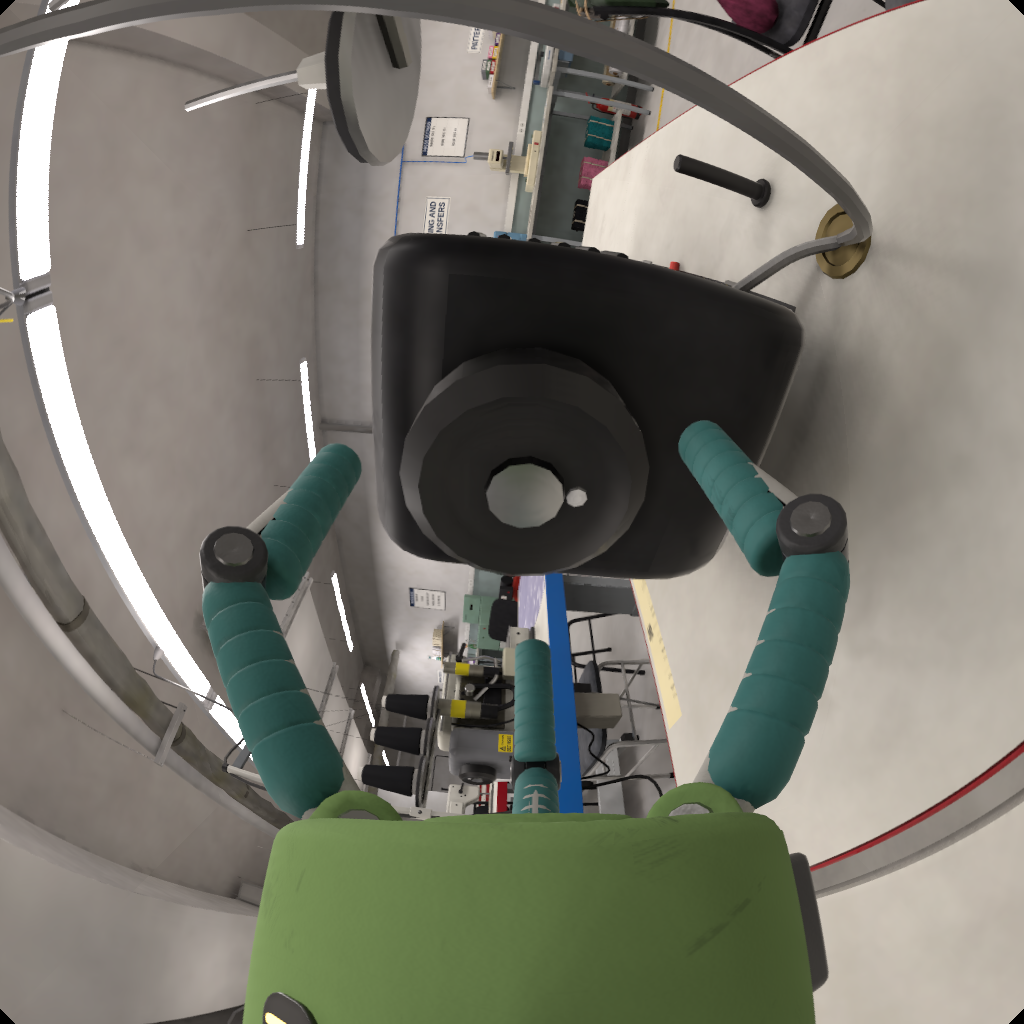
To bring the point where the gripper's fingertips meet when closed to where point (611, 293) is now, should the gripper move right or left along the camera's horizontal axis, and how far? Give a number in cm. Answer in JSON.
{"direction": "right", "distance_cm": 3.0}

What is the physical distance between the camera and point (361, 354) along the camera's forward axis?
4.322 m

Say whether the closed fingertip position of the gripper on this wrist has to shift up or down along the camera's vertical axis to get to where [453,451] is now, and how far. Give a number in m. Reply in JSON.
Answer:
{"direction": "up", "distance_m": 0.026}

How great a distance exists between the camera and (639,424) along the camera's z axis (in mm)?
161

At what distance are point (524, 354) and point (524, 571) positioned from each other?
8.0cm

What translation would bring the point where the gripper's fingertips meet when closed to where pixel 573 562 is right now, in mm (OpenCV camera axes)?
(19, 13, 31)

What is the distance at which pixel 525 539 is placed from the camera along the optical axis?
160mm

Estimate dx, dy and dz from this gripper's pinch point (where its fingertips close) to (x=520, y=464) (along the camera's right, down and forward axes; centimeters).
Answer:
(-0.1, -2.1, 0.6)

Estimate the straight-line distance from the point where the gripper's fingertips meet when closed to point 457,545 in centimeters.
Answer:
3.7

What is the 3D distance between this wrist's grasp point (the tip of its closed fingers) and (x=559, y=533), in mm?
31

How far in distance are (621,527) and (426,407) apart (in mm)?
80

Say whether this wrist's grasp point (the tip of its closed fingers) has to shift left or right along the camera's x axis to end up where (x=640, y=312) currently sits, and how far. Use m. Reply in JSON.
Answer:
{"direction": "right", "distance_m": 0.041}

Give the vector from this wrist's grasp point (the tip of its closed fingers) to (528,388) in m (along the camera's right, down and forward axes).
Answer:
(0.001, -0.042, -0.007)

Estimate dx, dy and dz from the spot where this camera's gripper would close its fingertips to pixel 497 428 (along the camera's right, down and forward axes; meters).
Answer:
(-0.008, -0.032, 0.004)

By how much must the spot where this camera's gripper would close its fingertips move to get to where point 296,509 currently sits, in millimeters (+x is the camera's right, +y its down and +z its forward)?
(-50, -7, -45)

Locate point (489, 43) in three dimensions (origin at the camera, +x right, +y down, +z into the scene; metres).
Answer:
(-0.214, -4.457, 2.323)

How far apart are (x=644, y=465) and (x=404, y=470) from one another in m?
0.082

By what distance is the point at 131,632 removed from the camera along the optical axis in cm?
182.8

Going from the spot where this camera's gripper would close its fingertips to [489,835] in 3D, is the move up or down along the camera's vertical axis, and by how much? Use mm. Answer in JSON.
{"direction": "down", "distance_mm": 22}

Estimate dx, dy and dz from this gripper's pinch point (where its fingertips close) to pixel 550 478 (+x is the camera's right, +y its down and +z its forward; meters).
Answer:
(0.009, -0.017, 0.009)
